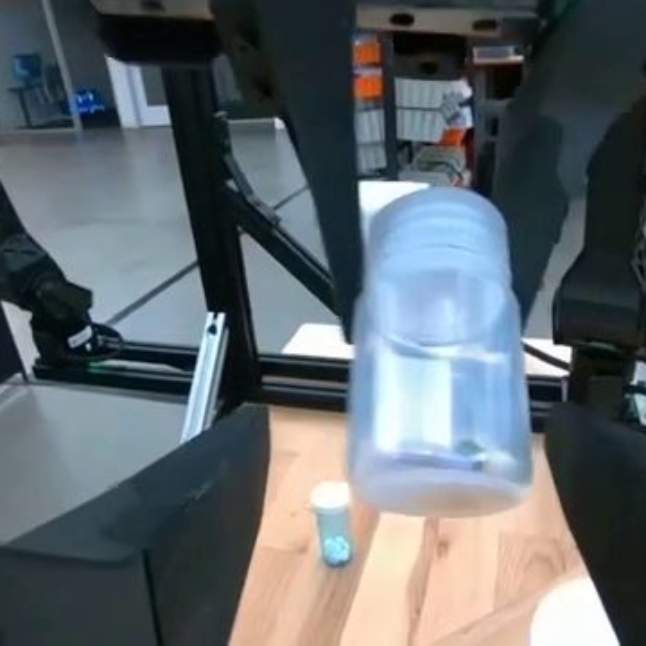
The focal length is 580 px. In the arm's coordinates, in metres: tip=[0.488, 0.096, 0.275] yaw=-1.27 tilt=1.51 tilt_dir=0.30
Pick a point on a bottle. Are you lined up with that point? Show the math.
Bottle: at (438, 384)
Going straight down, the gripper lands at: (405, 424)
Error right in the image ≈ 0.006 m
Error up in the image ≈ -0.004 m
Image right, in the arm's axes = (cos(yaw), sin(yaw)) = (cos(-1.27), sin(-1.27)) = (0.296, -0.955)
Image up, in the arm's axes = (-sin(yaw), cos(yaw)) = (0.955, 0.296)
Move = error right * image right + error up * image up = 0.006 * (0.296, -0.955) + (-0.004) * (0.955, 0.296) = (-0.002, -0.007) m
New position = tip + move = (0.488, 0.096) + (-0.002, -0.007) = (0.486, 0.089) m
Length of the move = sqrt((-0.002)^2 + (-0.007)^2) = 0.007 m
Lined up (within 0.02 m)? 0.007 < 0.02, so yes
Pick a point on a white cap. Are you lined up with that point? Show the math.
White cap: at (331, 499)
Going straight down, the gripper lands at: (405, 424)
Error right in the image ≈ -0.041 m
Error up in the image ≈ 0.222 m (as if seen from straight overhead; perspective puts the point's pixel below the landing spot)
Image right, in the arm's axes = (cos(yaw), sin(yaw)) = (cos(-1.27), sin(-1.27)) = (0.296, -0.955)
Image up, in the arm's axes = (-sin(yaw), cos(yaw)) = (0.955, 0.296)
Move = error right * image right + error up * image up = -0.041 * (0.296, -0.955) + 0.222 * (0.955, 0.296) = (0.200, 0.105) m
New position = tip + move = (0.488, 0.096) + (0.200, 0.105) = (0.688, 0.201) m
Length of the move = sqrt(0.200^2 + 0.105^2) = 0.226 m
Lined up (within 0.02 m)? 0.226 >= 0.02, so no
